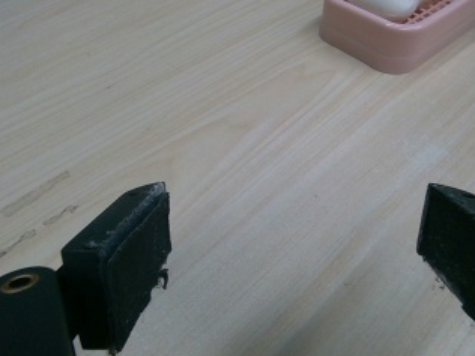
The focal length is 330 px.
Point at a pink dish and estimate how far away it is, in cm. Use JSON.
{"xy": [393, 45], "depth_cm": 22.1}
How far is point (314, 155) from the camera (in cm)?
19.7
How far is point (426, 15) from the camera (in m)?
0.227
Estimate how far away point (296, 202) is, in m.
0.180
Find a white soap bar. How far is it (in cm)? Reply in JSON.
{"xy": [396, 14], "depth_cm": 22.0}
